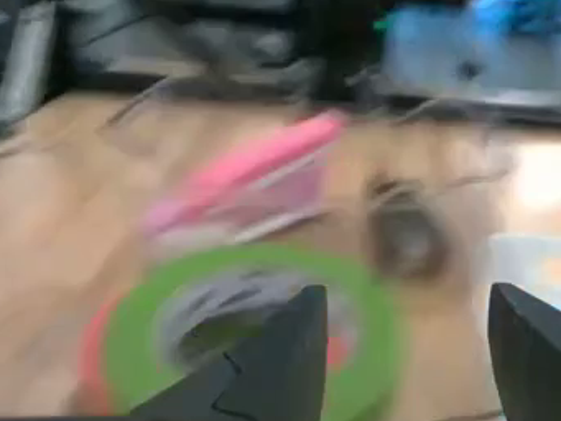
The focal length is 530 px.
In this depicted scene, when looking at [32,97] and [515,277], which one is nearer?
[515,277]

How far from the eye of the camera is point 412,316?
0.351 meters

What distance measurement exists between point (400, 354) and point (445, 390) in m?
0.102

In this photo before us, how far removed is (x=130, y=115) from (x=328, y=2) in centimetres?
27.4

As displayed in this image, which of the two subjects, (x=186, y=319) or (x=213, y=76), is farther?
(x=213, y=76)

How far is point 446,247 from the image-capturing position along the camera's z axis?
1.285 ft

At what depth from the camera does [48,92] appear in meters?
0.745

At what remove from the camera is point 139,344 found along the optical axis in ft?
0.728

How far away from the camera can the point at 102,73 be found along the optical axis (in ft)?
2.546

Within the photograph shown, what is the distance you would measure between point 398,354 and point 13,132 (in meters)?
0.544

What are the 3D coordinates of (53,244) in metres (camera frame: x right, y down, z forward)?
(-0.165, 0.025, 0.423)

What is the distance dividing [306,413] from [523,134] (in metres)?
0.704

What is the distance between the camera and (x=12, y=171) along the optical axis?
0.533m

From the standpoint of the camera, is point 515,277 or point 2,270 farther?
point 2,270

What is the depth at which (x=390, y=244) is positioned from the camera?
400mm

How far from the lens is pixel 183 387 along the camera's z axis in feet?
0.219

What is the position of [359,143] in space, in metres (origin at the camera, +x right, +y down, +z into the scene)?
(0.095, -0.079, 0.627)

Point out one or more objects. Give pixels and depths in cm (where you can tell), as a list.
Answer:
- top green roll (244, 326)
- stapler (252, 171): 39.7 cm
